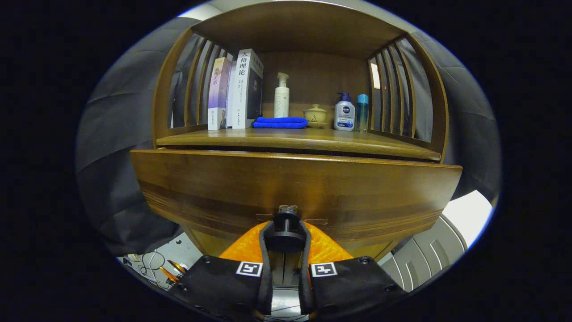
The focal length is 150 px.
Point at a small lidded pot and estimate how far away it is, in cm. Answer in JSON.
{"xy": [315, 115], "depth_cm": 39.8}
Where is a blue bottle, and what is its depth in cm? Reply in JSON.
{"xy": [362, 111], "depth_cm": 38.6}
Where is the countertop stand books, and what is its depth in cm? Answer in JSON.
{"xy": [237, 93], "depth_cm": 29.8}
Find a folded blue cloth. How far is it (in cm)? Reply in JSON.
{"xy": [279, 122], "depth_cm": 35.3}
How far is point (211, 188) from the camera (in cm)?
15.1
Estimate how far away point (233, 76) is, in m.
0.30
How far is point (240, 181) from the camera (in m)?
0.14
